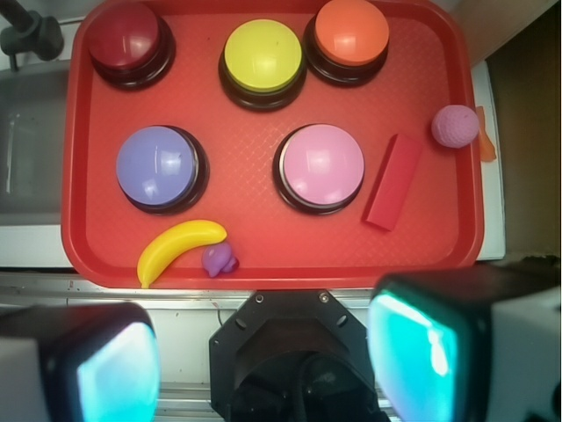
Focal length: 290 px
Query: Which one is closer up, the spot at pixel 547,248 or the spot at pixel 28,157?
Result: spot at pixel 547,248
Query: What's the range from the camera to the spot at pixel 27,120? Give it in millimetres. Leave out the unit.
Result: 281
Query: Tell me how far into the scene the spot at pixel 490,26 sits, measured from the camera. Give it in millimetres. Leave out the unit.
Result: 246
